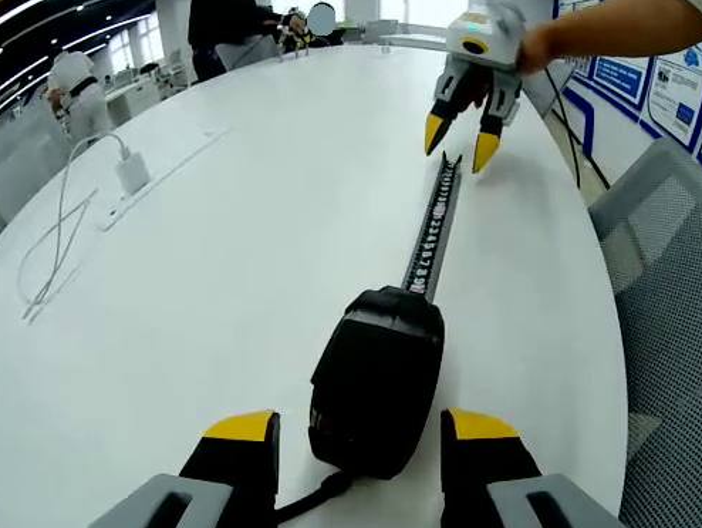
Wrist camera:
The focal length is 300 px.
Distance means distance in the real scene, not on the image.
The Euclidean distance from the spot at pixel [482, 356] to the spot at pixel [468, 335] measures 1.9 centimetres.
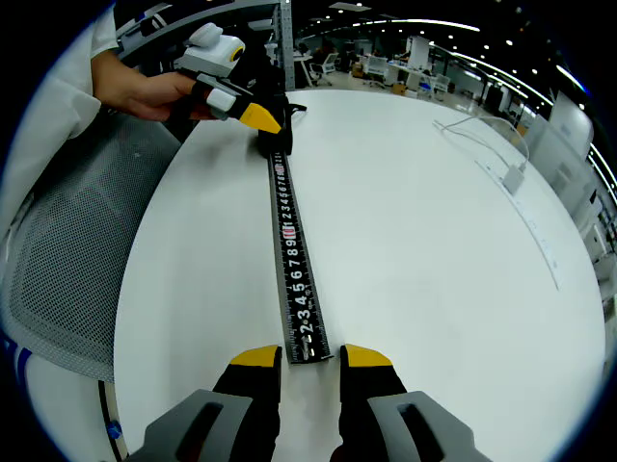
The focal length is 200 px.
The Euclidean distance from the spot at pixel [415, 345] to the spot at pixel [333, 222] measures 12.3 centimetres.
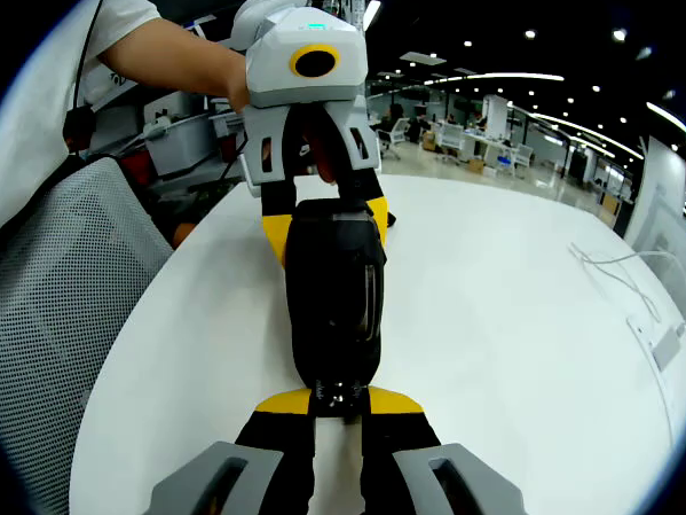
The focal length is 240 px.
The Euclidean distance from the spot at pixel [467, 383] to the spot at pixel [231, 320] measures 17.7 centimetres.
